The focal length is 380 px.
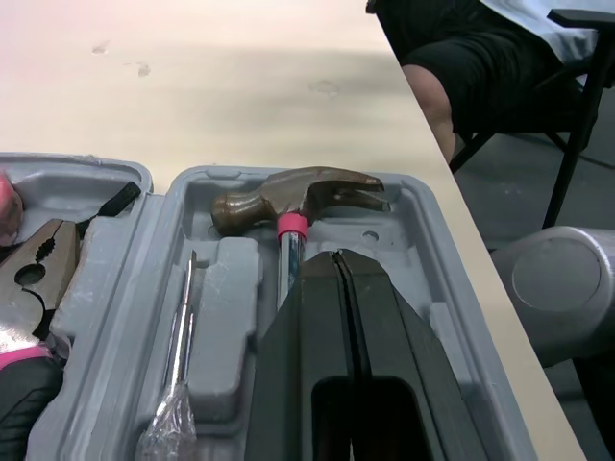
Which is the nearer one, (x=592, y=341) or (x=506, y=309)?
(x=506, y=309)

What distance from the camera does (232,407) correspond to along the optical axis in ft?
0.36

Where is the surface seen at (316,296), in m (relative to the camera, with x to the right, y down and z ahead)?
(0.003, 0.012, 0.071)

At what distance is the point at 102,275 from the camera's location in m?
0.13

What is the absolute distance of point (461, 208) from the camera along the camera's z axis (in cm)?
18.3

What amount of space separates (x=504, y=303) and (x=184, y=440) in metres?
0.12

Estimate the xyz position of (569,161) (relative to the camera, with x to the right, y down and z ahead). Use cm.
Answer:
(68.5, -17.6, 93.6)

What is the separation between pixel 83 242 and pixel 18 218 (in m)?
0.04

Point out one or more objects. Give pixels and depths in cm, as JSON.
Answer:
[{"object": "thin screwdriver", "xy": [180, 335], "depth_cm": 11.7}, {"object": "hammer", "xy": [298, 198], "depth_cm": 16.0}]

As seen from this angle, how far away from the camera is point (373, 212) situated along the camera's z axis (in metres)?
0.17

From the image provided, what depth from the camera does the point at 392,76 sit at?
0.923 feet

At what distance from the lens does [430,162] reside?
20.8 centimetres

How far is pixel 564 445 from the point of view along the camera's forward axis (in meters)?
0.11

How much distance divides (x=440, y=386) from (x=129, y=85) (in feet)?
0.84

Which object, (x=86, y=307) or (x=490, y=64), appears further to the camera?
(x=490, y=64)

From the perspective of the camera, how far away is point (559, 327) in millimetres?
258

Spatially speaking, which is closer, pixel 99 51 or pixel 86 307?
pixel 86 307

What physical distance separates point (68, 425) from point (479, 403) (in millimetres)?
118
